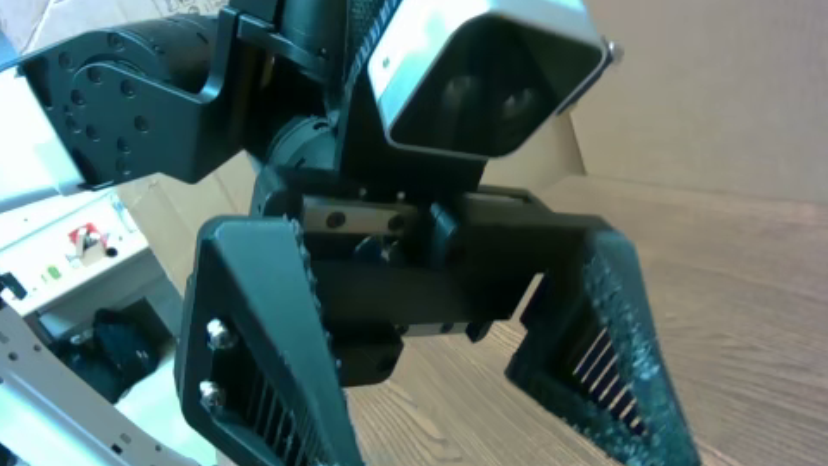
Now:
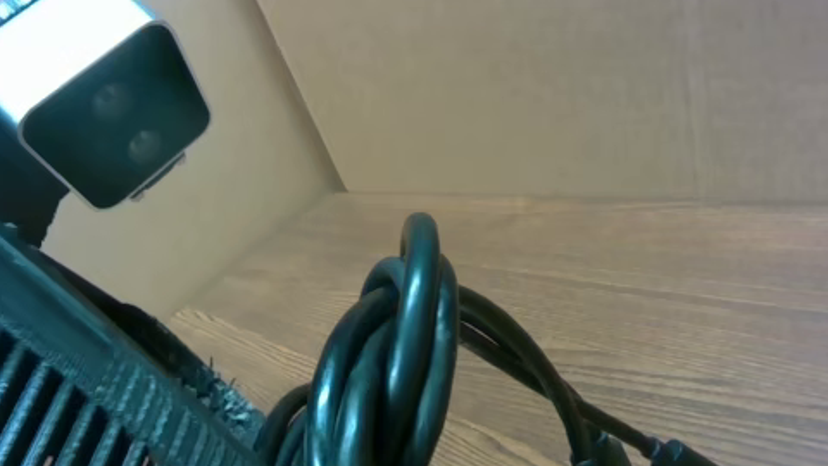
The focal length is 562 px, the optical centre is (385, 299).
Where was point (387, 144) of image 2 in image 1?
[646, 128]
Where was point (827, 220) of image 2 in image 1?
out of view
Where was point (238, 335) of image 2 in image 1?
hidden
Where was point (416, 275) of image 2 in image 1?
moved
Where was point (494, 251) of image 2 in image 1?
[766, 263]
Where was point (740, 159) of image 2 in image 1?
out of view
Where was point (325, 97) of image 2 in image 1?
hidden
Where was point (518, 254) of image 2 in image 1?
[799, 271]
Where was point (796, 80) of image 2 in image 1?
out of view
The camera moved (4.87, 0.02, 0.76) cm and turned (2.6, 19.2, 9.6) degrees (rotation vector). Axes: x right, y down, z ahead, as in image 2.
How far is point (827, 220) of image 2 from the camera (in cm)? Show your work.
Same point in image 1: out of view, so can't triangulate
Depth by eye ≈ 52.9 cm
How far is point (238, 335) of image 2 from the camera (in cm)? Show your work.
Same point in image 1: hidden, so can't triangulate
Depth by eye ≈ 82.3 cm
